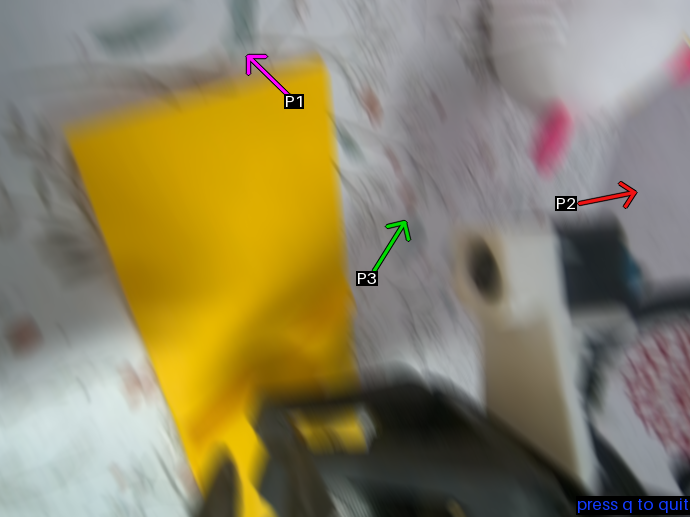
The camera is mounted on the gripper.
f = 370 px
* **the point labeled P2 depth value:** 60.1 centimetres
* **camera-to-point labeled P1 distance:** 11.7 centimetres
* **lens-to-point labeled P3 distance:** 21.6 centimetres
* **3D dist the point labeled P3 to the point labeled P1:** 12.4 centimetres
